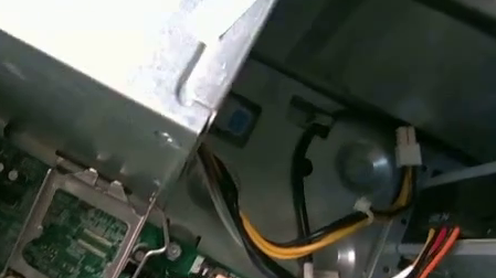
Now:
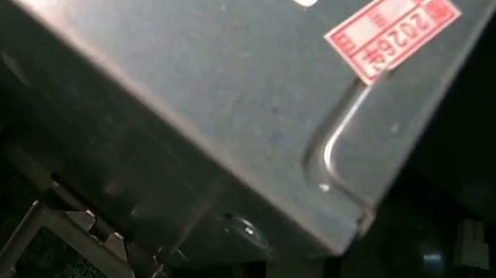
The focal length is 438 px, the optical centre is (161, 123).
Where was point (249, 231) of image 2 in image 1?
[169, 140]
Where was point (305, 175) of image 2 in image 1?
[177, 99]
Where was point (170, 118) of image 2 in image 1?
[104, 82]
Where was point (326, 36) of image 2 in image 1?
[183, 22]
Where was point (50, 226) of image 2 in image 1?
[63, 187]
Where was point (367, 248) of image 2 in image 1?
[325, 166]
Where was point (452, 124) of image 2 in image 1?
[365, 52]
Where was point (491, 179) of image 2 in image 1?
[406, 91]
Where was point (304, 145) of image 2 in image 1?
[175, 83]
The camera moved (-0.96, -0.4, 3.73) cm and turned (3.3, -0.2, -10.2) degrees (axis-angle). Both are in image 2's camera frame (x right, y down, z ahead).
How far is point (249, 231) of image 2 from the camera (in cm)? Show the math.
Same point in image 1: (169, 140)
Lens distortion: small
Without the rotation = (169, 140) rotated by (-3.3, 0.2, 10.2) degrees = (165, 167)
Disparity in x = 165 − 249 = -84 px
Pixels from centre = 165 − 161 = 4 px
Depth = (focal length × move right − pixels from centre × move ahead) / disparity = (438 × (-0.96) − 4 × 3.73) / (-84) = (-420.48 − 14.92) / (-84) = -435.4 / (-84) = 5.2 cm
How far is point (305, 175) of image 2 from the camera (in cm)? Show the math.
Same point in image 1: (177, 99)
Lens distortion: small
Without the rotation = (177, 99) rotated by (-3.3, 0.2, 10.2) degrees = (180, 127)
Disparity in x = 180 − 305 = -125 px
Pixels from centre = 180 − 161 = 19 px
Depth = (focal length × move right − pixels from centre × move ahead) / disparity = (438 × (-0.96) − 19 × 3.73) / (-125) = (-420.48 − 70.87) / (-125) = -491.35 / (-125) = 3.9 cm
